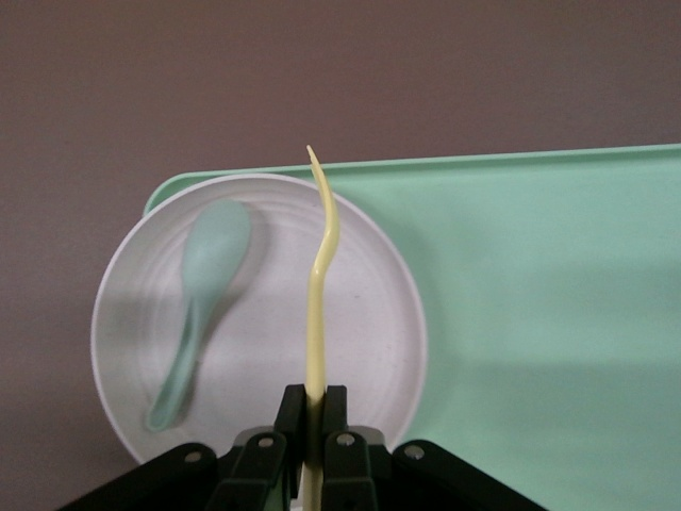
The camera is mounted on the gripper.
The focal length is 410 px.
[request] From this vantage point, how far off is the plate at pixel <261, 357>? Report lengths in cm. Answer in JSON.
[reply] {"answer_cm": 26.1}
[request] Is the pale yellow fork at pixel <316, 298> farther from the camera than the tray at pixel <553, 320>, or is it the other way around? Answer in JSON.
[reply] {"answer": "tray"}
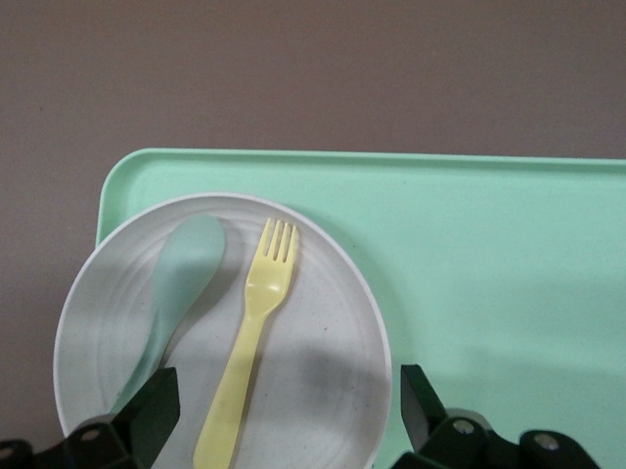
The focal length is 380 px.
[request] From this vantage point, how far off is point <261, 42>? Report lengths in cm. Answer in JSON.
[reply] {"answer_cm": 25.3}
